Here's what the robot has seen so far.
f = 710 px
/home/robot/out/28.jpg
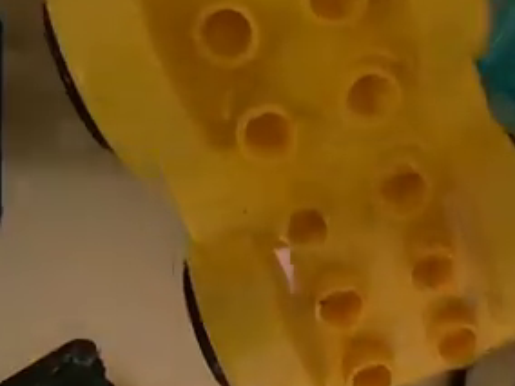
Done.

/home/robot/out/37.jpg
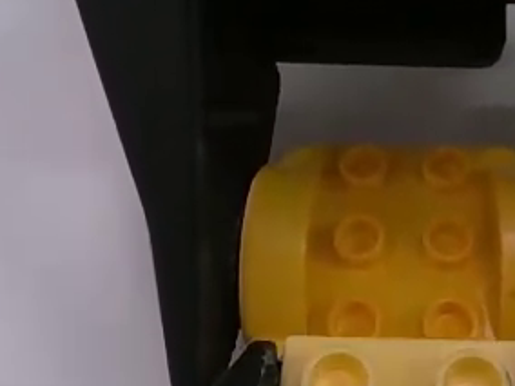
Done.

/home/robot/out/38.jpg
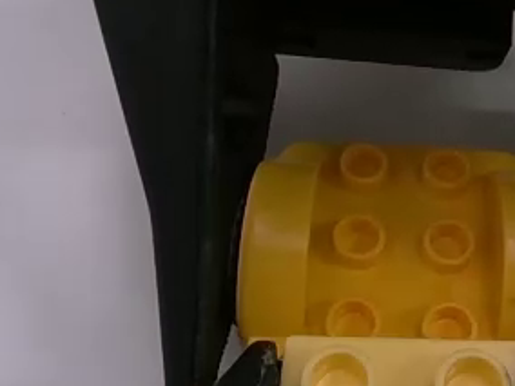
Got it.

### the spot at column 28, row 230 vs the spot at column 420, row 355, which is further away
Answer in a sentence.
That would be the spot at column 28, row 230.

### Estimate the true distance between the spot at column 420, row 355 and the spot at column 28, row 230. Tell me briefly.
About 0.099 m.

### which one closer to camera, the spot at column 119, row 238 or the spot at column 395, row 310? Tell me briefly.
Should be the spot at column 395, row 310.

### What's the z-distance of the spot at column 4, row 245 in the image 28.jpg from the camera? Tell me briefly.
Roughly 0.141 m.

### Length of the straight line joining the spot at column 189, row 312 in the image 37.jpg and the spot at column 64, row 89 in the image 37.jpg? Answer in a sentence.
That's roughly 0.097 m.

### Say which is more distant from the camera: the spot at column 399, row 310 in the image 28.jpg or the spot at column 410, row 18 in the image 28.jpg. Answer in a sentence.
The spot at column 399, row 310 in the image 28.jpg is further away.

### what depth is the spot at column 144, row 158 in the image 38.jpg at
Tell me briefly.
Roughly 0.110 m from the viewpoint.

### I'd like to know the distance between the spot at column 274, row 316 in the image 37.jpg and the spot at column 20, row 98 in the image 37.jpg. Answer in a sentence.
I get 0.107 m.

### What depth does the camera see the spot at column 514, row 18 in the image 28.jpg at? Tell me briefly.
Somewhere near 0.118 m.

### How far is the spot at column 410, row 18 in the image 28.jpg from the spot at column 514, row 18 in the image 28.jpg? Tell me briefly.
Just about 0.031 m.

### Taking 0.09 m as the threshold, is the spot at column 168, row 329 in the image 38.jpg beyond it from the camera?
yes

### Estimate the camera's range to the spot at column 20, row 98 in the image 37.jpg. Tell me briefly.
About 0.194 m from the camera.

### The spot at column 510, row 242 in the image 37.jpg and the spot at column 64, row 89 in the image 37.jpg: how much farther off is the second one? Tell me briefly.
About 0.081 m further away.

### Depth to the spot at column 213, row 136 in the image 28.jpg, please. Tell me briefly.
Roughly 0.107 m from the viewpoint.

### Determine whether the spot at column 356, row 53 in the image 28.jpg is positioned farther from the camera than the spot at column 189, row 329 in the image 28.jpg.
no

